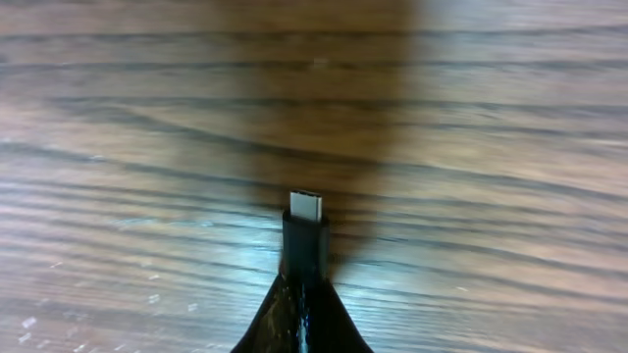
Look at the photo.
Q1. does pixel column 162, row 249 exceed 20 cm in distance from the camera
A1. no

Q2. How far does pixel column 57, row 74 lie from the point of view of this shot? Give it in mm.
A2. 72 mm

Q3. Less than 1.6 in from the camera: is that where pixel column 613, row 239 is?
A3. no

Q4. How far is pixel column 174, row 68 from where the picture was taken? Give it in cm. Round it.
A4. 7 cm

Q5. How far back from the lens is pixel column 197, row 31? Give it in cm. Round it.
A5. 7 cm

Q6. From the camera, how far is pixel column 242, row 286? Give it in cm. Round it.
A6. 10 cm

